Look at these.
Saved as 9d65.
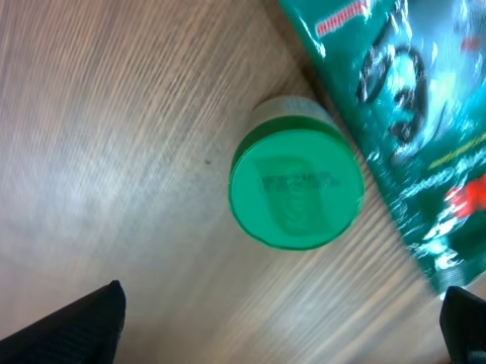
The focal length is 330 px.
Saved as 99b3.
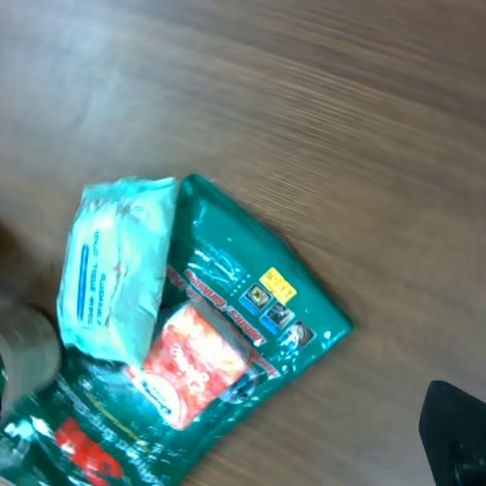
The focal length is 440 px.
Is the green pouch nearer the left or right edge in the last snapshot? left
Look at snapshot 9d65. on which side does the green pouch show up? right
